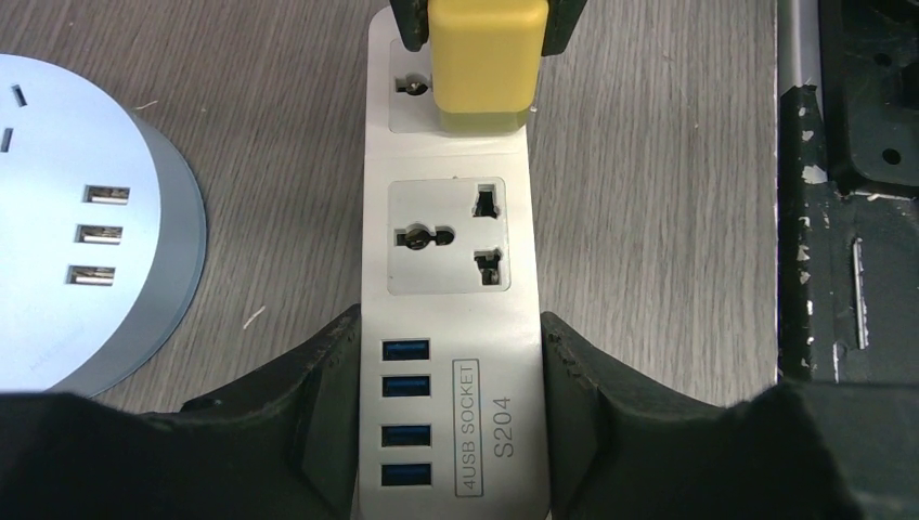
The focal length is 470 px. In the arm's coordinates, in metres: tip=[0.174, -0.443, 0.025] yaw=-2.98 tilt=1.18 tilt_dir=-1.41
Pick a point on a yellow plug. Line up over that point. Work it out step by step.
Yellow plug: pixel (487, 31)
Spot straight below the gripper: (451, 319)
Error right in the picture ≈ 0.010 m
Error up in the picture ≈ 0.047 m
Picture right, in the arm's axes = (cos(yaw), sin(yaw)) = (cos(-2.98), sin(-2.98)) = (-0.987, -0.161)
Picture up, in the arm's axes = (-sin(yaw), cos(yaw)) = (0.161, -0.987)
Move = error right × picture right + error up × picture up = 0.010 × (-0.987, -0.161) + 0.047 × (0.161, -0.987) = (-0.002, -0.048) m
Goal = tip + move = (0.174, -0.443) + (-0.002, -0.048) = (0.172, -0.491) m
Distance to move = √((-0.002)² + (-0.048)²) = 0.048 m
Already lined up (within 0.02 m)? 0.048 ≥ 0.02, so no
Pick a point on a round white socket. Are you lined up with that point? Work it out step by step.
Round white socket: pixel (103, 235)
Spot straight below the gripper: (451, 319)
Error right in the picture ≈ -0.099 m
Error up in the picture ≈ 0.020 m
Picture right, in the arm's axes = (cos(yaw), sin(yaw)) = (cos(-2.98), sin(-2.98)) = (-0.987, -0.161)
Picture up, in the arm's axes = (-sin(yaw), cos(yaw)) = (0.161, -0.987)
Move = error right × picture right + error up × picture up = -0.099 × (-0.987, -0.161) + 0.020 × (0.161, -0.987) = (0.101, -0.004) m
Goal = tip + move = (0.174, -0.443) + (0.101, -0.004) = (0.275, -0.447) m
Distance to move = √(0.101² + (-0.004)²) = 0.101 m
Lined up (within 0.02 m)? 0.101 ≥ 0.02, so no
